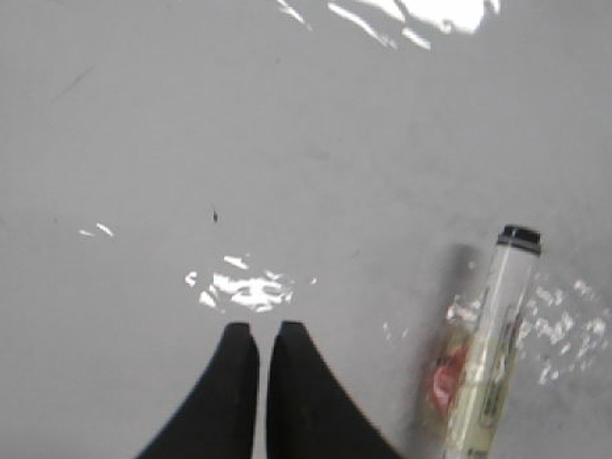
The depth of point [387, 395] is 26 cm.
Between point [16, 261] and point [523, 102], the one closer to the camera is point [16, 261].
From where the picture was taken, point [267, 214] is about 23 cm away.
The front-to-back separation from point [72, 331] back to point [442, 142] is 5 cm.
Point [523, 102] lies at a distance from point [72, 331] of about 20 cm.
